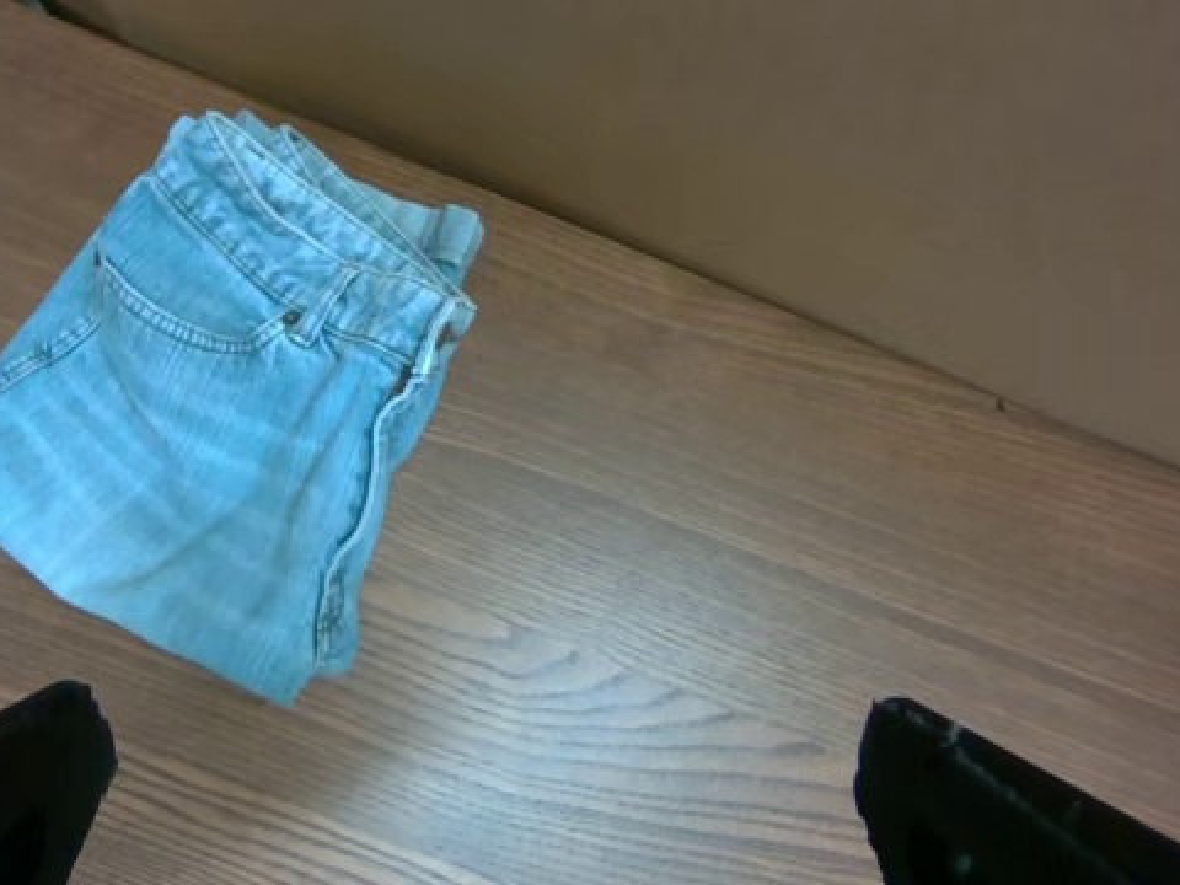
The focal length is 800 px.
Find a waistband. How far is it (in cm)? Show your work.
Position in the image: (325, 266)
Edge pixels: (168, 145), (435, 357)
Apparent size = √((435 - 168)² + (357 - 145)²) = 341 px
Actual size ≈ 16.7 cm
Depth = focal length × actual size / apparent size = 800 × 16.7 / 341 = 39.2 cm
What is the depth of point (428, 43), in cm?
41.4
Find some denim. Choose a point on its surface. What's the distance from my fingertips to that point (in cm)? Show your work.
Where the fingertips would meet: pixel (476, 727), depth ≈ 9.5 cm
Denim: pixel (173, 443), depth ≈ 39.9 cm
Forward = object depth - fingertip depth = 39.9 - 9.5 = 30.4 cm
Right of the fingertips ≈ -15.5 cm
Down from the fingertips ≈ -3.4 cm
Straight-line distance = √(forward² + right² + down²) = √(30.4² + (-15.5)² + (-3.4)²) = 34.3 cm
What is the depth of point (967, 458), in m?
0.511
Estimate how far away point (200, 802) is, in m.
0.389
